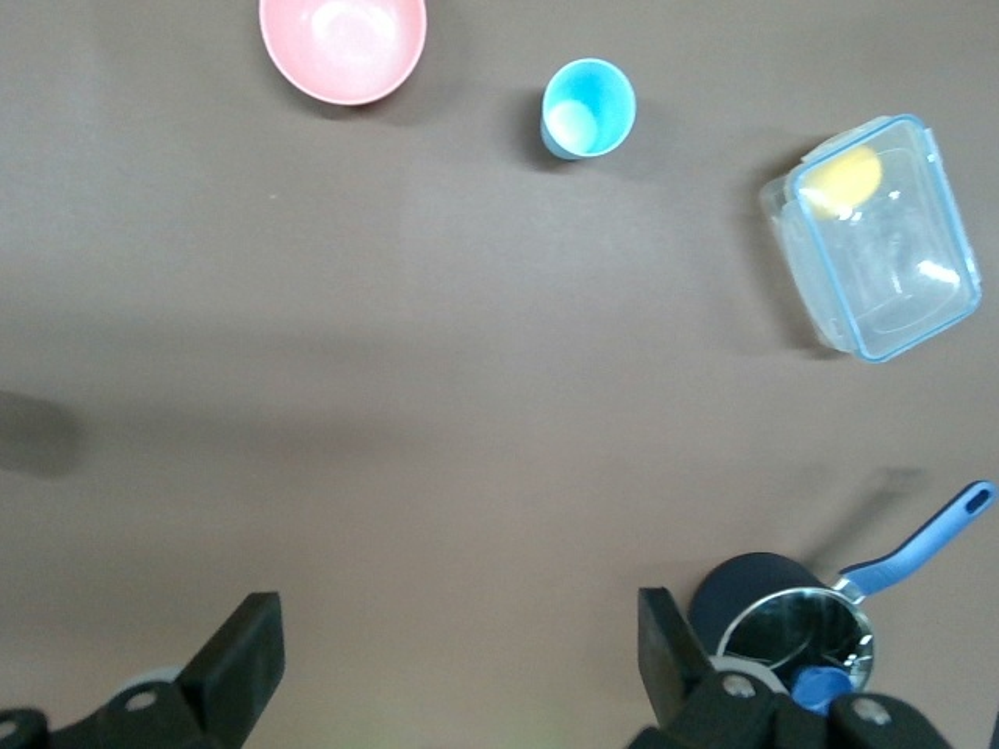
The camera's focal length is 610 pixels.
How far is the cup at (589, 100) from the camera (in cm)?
51.7
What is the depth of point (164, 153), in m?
0.547
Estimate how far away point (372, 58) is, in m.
0.537
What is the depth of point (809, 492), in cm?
66.3
